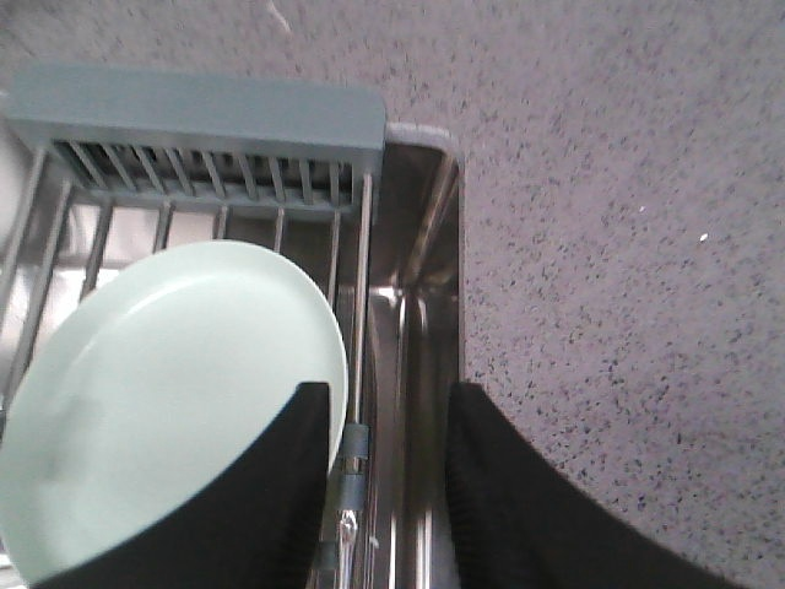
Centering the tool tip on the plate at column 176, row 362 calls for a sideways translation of 11.3 centimetres left.
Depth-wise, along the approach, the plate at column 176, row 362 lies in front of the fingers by 18.2 centimetres.
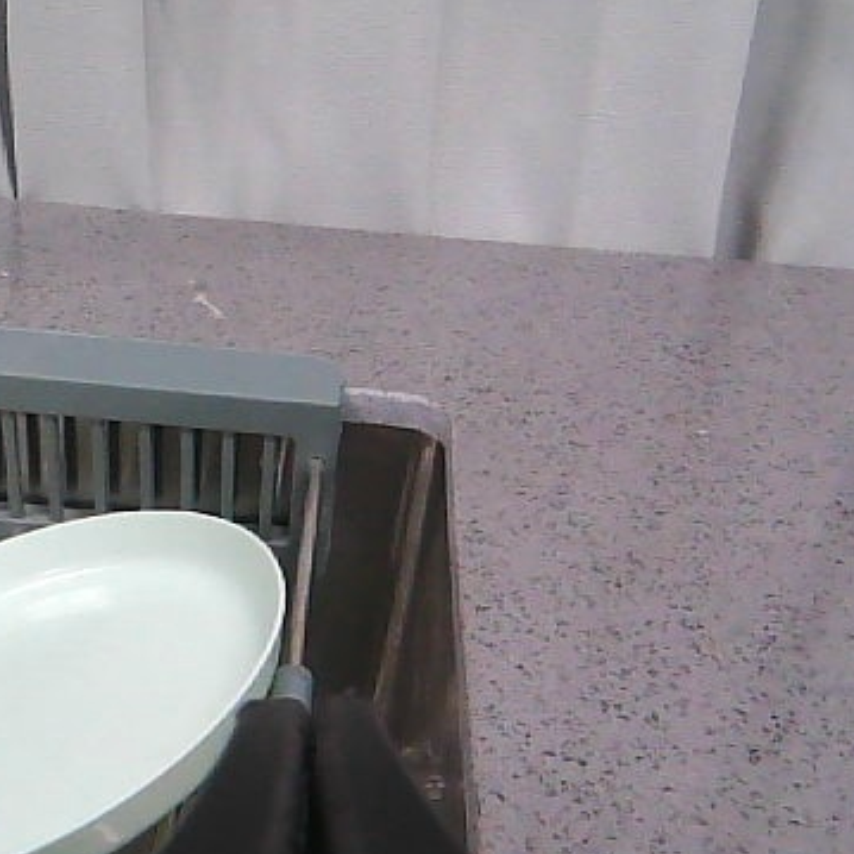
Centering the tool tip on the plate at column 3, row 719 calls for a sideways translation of 9.7 centimetres left.
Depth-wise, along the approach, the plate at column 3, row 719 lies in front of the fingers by 22.7 centimetres.
